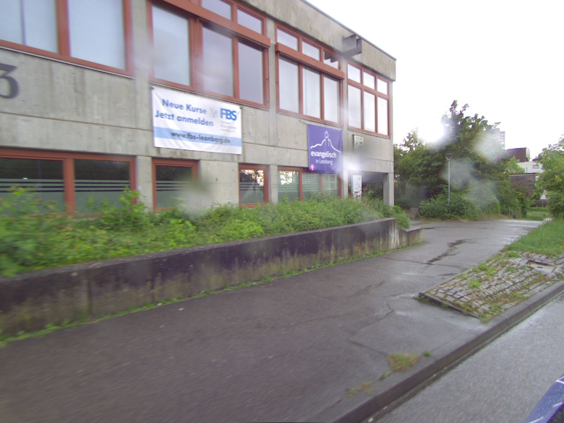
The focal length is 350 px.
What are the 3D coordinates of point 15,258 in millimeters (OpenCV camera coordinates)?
(-2910, 498, 3864)

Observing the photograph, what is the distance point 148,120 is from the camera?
7.17 m

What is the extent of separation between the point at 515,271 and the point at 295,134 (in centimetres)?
653

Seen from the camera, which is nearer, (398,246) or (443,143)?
(398,246)

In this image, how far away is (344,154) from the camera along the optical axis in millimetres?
12519

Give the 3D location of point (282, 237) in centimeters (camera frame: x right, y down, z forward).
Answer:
(2, 46, 643)

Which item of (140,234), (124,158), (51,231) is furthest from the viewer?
(124,158)

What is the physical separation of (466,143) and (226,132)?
23.1 meters

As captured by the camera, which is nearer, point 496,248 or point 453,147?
point 496,248

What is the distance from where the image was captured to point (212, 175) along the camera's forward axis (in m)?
8.34

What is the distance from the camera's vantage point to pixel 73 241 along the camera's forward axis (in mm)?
4627

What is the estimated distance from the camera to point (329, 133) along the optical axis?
11833 millimetres

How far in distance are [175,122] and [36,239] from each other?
164 inches

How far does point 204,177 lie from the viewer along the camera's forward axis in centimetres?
818

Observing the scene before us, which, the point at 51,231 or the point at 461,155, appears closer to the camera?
the point at 51,231

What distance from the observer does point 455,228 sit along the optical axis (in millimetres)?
15570

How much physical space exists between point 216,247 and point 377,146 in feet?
35.4

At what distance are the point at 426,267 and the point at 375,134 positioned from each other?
26.3 feet

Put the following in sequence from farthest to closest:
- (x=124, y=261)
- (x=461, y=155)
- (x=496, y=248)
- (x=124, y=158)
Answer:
(x=461, y=155) → (x=496, y=248) → (x=124, y=158) → (x=124, y=261)

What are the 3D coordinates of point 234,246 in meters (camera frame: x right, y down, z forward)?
(-0.76, 0.54, 5.62)

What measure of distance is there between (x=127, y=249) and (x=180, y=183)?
11.2ft

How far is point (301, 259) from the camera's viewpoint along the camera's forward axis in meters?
6.87

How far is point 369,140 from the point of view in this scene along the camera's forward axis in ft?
45.6
